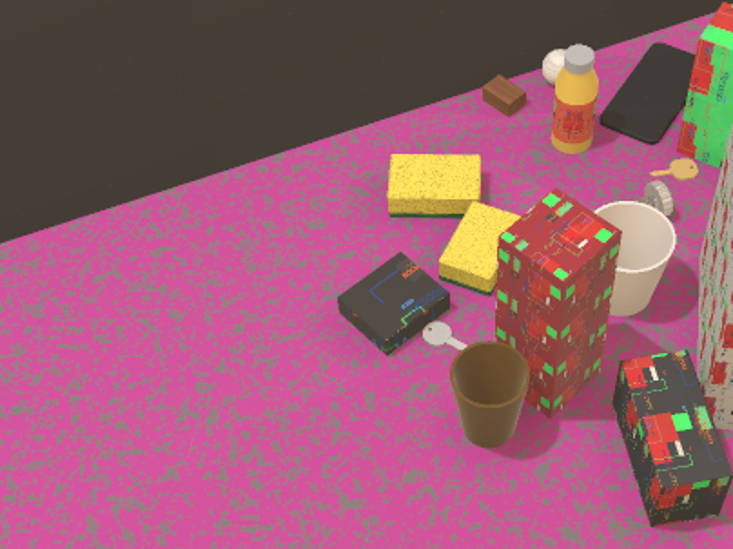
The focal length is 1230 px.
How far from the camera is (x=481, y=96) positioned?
1392 mm

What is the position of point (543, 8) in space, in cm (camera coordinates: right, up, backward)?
(24.6, 37.0, -173.0)

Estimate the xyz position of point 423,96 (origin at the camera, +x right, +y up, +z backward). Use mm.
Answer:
(82, 252, -1772)

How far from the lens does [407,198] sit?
126.6cm

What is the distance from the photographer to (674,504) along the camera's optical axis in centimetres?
102.5

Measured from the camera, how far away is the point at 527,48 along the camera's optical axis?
5.828 ft

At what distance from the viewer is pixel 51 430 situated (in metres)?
1.160

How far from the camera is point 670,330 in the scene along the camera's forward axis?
3.873ft

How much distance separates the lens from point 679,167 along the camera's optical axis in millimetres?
1304

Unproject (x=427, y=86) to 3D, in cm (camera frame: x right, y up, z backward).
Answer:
(8.6, 26.6, -175.9)

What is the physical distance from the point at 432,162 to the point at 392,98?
18.87 inches

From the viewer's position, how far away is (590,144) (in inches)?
52.58

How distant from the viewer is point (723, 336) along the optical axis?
3.277 feet
